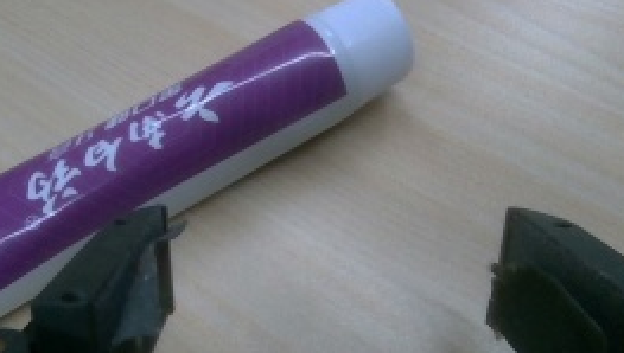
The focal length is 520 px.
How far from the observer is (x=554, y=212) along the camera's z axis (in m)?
0.143

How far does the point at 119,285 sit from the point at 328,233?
0.257 feet

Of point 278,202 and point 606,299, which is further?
point 278,202

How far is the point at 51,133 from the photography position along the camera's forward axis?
162mm

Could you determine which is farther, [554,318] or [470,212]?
[470,212]

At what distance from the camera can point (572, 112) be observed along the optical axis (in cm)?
15.9

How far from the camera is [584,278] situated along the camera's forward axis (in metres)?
0.075

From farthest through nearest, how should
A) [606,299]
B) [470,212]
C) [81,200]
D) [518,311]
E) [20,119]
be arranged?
1. [20,119]
2. [470,212]
3. [81,200]
4. [518,311]
5. [606,299]

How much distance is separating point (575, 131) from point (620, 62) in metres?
0.033

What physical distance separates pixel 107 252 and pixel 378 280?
3.05 inches

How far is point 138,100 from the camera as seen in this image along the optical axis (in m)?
0.168

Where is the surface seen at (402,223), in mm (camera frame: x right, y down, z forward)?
(24, 13, 142)

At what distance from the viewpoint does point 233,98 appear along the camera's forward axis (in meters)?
0.132

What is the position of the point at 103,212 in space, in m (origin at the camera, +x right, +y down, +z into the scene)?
(-0.052, 0.009, 0.125)

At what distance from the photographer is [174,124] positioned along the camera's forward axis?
128 millimetres

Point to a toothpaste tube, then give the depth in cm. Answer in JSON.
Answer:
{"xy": [141, 162], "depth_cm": 12.5}

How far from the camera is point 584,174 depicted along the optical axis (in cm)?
14.8

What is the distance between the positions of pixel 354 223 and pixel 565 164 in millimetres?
63
